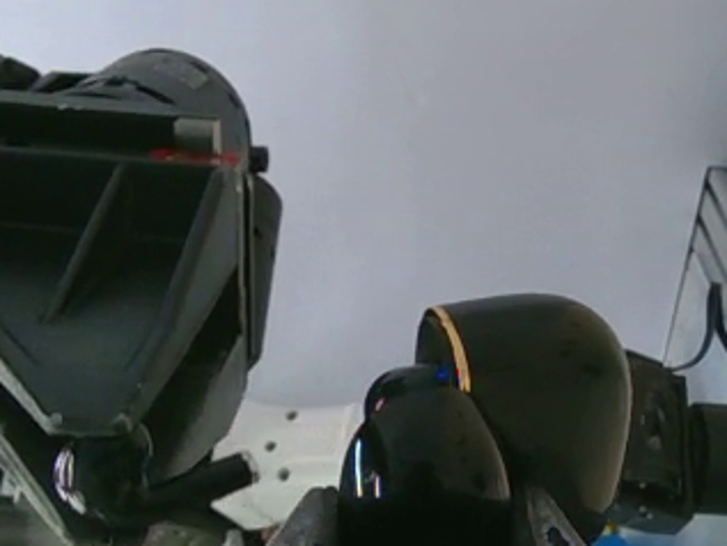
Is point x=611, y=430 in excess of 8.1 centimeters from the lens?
Yes.
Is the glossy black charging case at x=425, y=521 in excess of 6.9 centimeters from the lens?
Yes.
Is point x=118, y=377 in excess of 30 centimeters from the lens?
No.
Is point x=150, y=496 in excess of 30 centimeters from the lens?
No.
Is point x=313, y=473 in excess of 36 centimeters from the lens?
Yes.
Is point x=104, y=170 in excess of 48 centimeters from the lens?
No.
